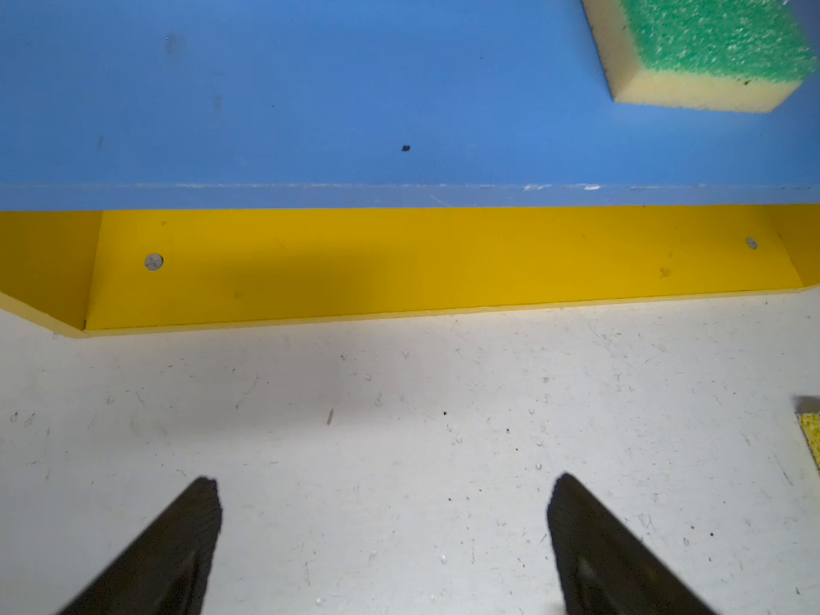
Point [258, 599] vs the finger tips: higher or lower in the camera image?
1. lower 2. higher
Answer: 1
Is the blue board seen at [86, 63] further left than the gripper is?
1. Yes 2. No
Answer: 1
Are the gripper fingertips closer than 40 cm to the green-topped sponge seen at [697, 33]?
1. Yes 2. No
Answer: 1
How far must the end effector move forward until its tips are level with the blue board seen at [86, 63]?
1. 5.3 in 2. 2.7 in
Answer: 2
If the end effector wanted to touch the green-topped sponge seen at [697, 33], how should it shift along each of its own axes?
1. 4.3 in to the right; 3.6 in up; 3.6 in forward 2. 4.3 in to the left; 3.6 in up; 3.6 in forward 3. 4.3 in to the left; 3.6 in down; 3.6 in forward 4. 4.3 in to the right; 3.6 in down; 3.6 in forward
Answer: 1
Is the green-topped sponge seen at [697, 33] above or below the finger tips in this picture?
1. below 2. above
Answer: 2
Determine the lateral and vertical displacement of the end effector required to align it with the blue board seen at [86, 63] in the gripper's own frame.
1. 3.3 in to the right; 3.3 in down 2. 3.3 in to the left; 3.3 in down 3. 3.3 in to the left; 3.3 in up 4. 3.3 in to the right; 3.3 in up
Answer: 3
